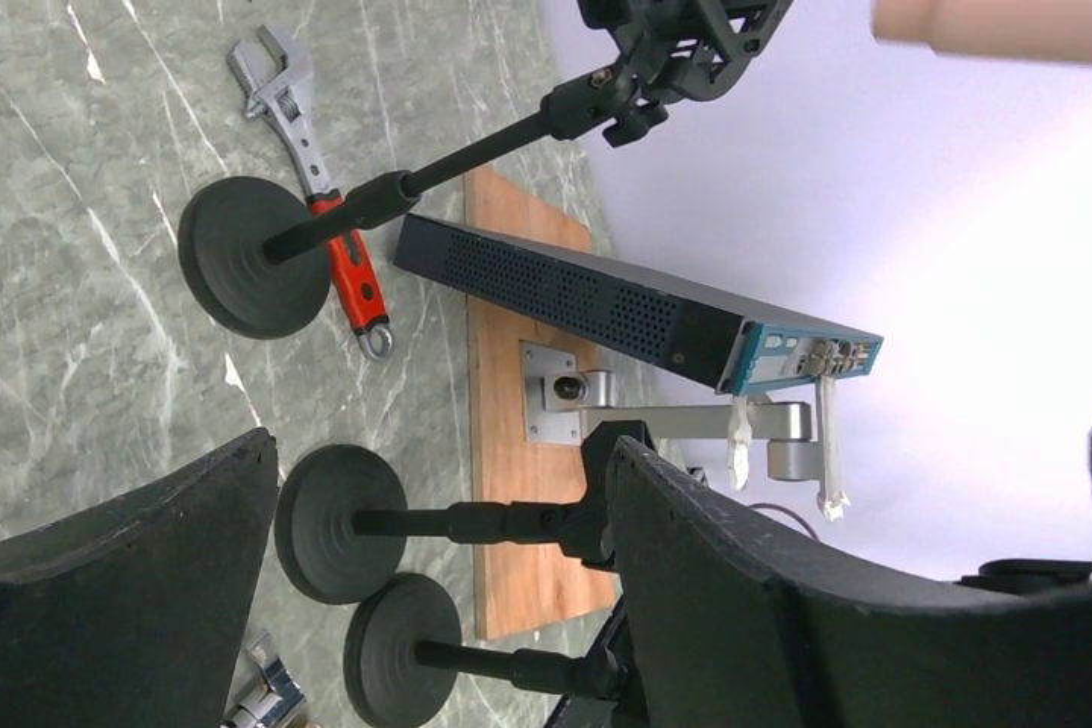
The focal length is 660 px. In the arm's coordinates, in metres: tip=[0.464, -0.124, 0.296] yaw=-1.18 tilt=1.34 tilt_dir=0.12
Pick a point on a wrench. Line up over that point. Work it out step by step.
Wrench: pixel (279, 97)
Spot straight below the gripper: (40, 518)
Offset right in the image ≈ 0.084 m
Offset up in the image ≈ 0.299 m
Image right, in the arm's axes = (cos(yaw), sin(yaw)) = (cos(-1.18), sin(-1.18)) = (0.381, -0.925)
Image up, in the arm's axes = (-sin(yaw), cos(yaw)) = (0.925, 0.381)
Move = offset right × image right + offset up × image up = 0.084 × (0.381, -0.925) + 0.299 × (0.925, 0.381) = (0.309, 0.036) m
New position = tip + move = (0.464, -0.124) + (0.309, 0.036) = (0.773, -0.088) m
Length of the move = √(0.309² + 0.036²) = 0.311 m
Lined up to begin with (within 0.02 m)? 0.311 ≥ 0.02, so no
